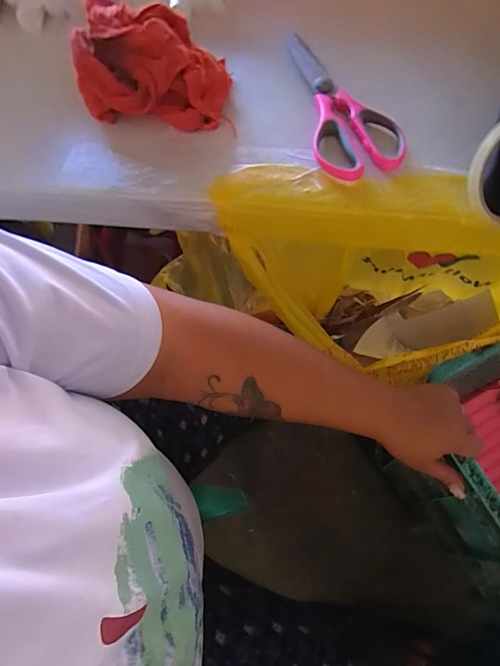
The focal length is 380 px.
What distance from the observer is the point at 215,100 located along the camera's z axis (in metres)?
0.42

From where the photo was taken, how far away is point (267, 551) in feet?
2.98

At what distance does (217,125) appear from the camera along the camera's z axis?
1.408ft

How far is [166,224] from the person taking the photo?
0.42 meters

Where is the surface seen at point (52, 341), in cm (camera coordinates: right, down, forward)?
(-10.6, 1.0, 23.6)

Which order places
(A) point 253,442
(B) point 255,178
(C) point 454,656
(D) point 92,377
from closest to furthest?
(D) point 92,377
(B) point 255,178
(C) point 454,656
(A) point 253,442

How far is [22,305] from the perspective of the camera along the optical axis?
0.738ft

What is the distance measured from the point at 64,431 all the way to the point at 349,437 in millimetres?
853

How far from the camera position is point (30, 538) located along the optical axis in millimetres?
155

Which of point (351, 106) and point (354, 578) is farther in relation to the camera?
point (354, 578)

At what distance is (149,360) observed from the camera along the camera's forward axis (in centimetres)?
28.2

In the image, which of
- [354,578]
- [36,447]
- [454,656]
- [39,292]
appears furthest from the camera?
[354,578]

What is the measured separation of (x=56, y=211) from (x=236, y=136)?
18.8 centimetres

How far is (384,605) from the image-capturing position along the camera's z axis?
2.421 ft

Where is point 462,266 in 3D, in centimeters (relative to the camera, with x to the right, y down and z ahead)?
(24.3, -7.1, 42.6)

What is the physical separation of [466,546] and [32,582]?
1.701ft

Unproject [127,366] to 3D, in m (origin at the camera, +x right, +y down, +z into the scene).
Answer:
(-0.078, 0.028, 0.273)

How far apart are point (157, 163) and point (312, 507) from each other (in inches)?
32.90

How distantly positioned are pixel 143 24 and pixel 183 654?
488 millimetres

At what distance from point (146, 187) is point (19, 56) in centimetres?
26.4

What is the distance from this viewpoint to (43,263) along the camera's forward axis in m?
0.25

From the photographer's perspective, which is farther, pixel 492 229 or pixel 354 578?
pixel 354 578

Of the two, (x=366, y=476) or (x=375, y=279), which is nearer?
(x=375, y=279)
